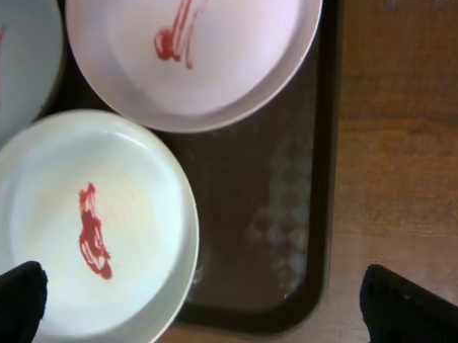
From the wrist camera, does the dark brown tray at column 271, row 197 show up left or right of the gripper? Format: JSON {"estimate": "right"}
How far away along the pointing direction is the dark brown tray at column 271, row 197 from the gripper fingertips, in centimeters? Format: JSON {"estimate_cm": 13.5}
